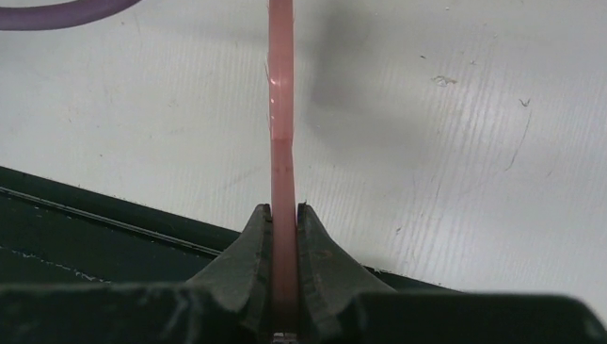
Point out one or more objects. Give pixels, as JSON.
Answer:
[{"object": "purple cable", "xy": [32, 10]}]

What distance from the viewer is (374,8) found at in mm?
315

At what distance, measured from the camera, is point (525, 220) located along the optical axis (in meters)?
0.321

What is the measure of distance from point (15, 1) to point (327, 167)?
356mm

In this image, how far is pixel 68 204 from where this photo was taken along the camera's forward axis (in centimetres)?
43.8

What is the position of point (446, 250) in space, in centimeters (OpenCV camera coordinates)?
(11.7, 6.4, 34.1)

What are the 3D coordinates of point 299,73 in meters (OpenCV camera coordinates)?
(-0.005, -0.083, 0.339)

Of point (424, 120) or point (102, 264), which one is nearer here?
point (424, 120)

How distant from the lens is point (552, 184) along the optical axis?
31.1 centimetres

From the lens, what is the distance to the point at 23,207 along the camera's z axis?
451mm

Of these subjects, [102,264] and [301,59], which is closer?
[301,59]

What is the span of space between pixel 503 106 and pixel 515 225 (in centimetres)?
9.3

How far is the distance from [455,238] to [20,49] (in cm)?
46.0

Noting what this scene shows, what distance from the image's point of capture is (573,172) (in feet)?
1.005

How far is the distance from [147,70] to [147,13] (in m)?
0.051

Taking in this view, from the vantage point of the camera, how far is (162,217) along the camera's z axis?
409 millimetres

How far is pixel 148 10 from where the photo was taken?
36.0cm
